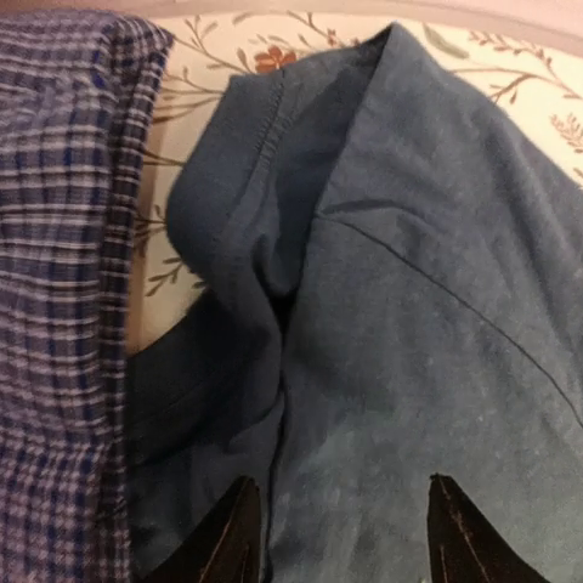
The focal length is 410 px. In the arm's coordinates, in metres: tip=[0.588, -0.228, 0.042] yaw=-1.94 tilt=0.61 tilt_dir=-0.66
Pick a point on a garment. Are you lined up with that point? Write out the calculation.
Garment: at (60, 85)
Where the gripper would land if it went straight down: (325, 460)
Gap right in the image: about -0.079 m
Gap up in the image: about 0.104 m
Image right, in the arm's axes = (cos(yaw), sin(yaw)) = (cos(-1.94), sin(-1.94)) = (-0.361, -0.933)
Image up, in the arm's axes = (-sin(yaw), cos(yaw)) = (0.933, -0.361)
Move = gap right * image right + gap up * image up = -0.079 * (-0.361, -0.933) + 0.104 * (0.933, -0.361) = (0.126, 0.036) m
Goal = tip + move = (0.588, -0.228) + (0.126, 0.036) = (0.714, -0.192) m
Length of the move = sqrt(0.126^2 + 0.036^2) = 0.131 m
Lined up (within 0.02 m)? 0.131 >= 0.02, so no
